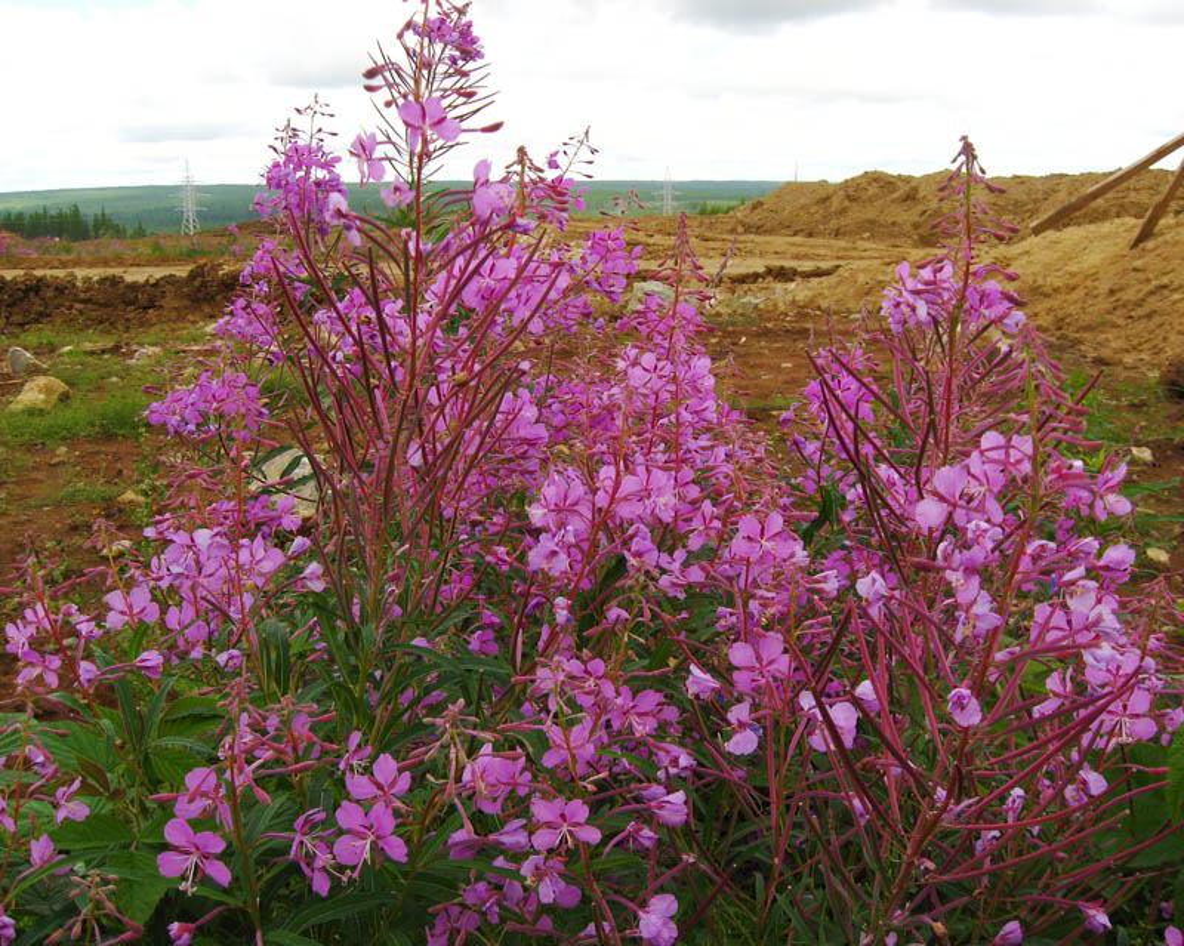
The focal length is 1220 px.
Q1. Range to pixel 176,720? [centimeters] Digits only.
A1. 59.6

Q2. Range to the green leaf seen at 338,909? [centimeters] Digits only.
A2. 50.9

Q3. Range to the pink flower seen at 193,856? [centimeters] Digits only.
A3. 48.4

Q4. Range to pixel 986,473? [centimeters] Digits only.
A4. 49.6

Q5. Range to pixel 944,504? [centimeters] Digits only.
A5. 48.8

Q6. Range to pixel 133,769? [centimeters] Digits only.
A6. 55.9

